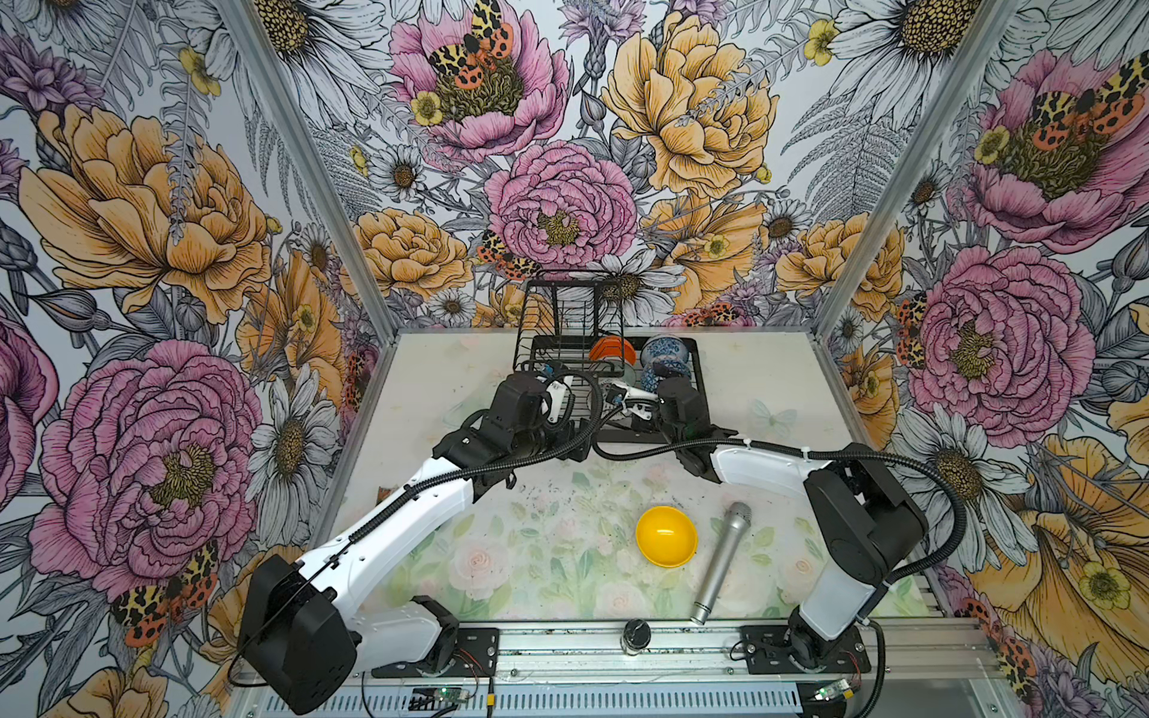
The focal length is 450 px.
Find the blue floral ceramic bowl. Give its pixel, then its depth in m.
(662, 344), 1.131 m
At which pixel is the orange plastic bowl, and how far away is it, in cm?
(626, 349), 108.8 cm
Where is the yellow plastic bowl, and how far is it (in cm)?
(665, 537), 86.5 cm
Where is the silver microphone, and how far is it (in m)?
(738, 516), 0.865 m
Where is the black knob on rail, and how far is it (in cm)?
(637, 633), 68.5 cm
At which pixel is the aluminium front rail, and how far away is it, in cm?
(595, 671), 74.6 cm
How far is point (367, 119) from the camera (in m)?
0.86
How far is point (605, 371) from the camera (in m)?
0.83
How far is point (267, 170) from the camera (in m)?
0.81
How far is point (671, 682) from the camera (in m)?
0.74
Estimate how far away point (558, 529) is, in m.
0.89
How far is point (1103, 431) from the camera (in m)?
0.60
